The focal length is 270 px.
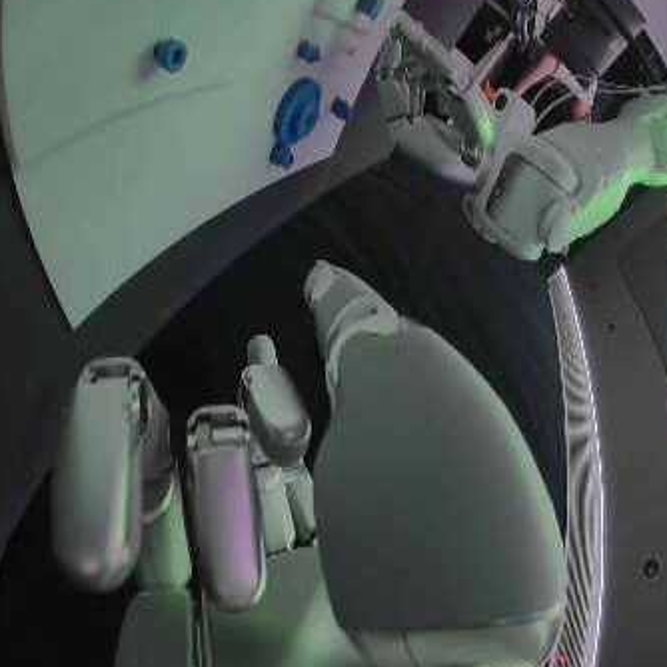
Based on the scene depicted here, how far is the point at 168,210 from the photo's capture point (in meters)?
0.20

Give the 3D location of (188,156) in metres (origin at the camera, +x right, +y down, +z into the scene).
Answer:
(-0.109, -0.112, 0.179)

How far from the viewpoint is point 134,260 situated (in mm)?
188

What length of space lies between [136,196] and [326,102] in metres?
0.24

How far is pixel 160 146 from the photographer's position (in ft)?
0.49

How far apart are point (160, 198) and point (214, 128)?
60 mm

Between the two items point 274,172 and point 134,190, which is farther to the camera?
point 274,172

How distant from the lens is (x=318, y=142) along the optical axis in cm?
35.2

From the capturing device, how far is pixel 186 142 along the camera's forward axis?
168mm

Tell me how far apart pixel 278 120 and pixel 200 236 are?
12.7cm

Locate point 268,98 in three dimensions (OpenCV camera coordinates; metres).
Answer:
(-0.057, -0.172, 0.212)

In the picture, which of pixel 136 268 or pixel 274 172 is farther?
pixel 274 172

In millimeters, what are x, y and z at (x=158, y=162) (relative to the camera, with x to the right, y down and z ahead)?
(-120, -100, 156)

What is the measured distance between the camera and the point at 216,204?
0.25m

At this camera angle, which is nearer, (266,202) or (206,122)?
(206,122)

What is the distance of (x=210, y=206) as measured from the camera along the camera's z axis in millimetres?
245

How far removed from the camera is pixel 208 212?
0.25 meters

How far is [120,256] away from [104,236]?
27mm

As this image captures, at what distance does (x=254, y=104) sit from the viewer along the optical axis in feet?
0.67

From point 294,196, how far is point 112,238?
1.033 ft

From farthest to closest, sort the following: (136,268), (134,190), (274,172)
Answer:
1. (274,172)
2. (136,268)
3. (134,190)

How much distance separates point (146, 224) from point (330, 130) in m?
0.28

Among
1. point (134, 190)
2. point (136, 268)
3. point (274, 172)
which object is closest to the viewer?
point (134, 190)
